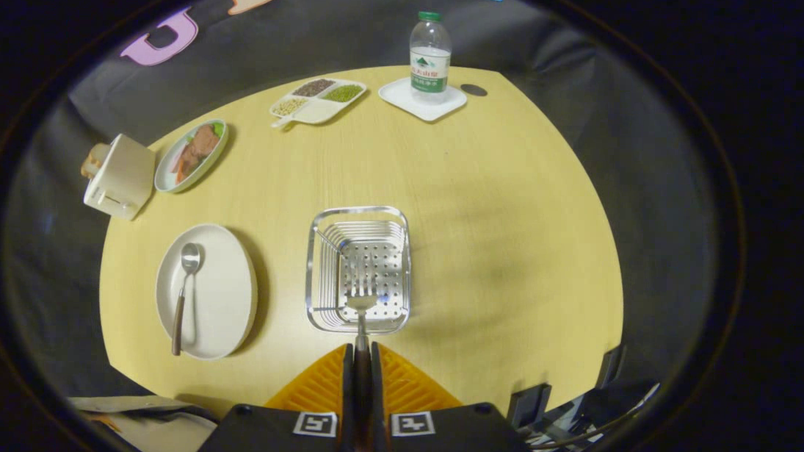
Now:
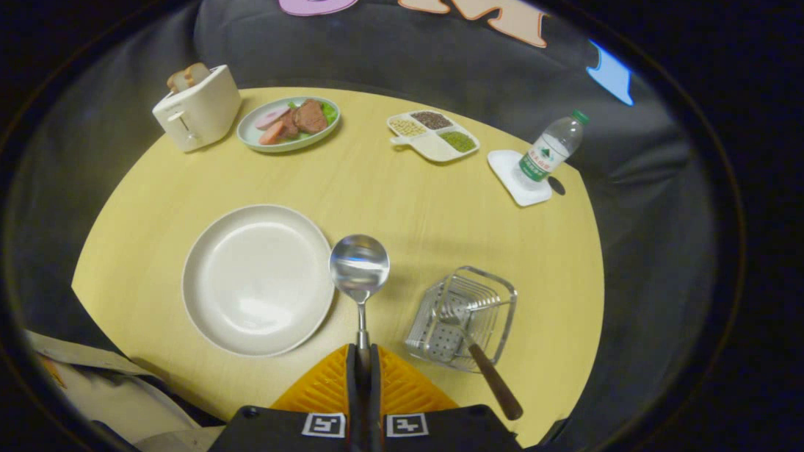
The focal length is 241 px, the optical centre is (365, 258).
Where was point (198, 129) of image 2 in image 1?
[127, 198]
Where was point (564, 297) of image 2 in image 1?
[535, 199]
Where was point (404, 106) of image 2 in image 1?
[287, 88]
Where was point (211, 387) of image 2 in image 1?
[221, 403]
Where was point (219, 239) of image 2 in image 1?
[173, 275]
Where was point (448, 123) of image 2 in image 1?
[330, 83]
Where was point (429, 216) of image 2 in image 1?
[329, 174]
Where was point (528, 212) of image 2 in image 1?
[444, 124]
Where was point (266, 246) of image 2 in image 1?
[204, 265]
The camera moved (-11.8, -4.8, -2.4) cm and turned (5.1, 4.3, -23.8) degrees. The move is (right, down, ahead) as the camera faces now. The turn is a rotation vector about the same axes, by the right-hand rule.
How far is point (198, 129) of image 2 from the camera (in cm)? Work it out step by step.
Match in image 1: (127, 198)
Lens distortion: too large to triangulate
Depth by eye ≈ 32.6 cm
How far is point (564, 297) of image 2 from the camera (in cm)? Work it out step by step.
Match in image 1: (535, 199)
Lens distortion: too large to triangulate
Depth by eye ≈ 30.7 cm
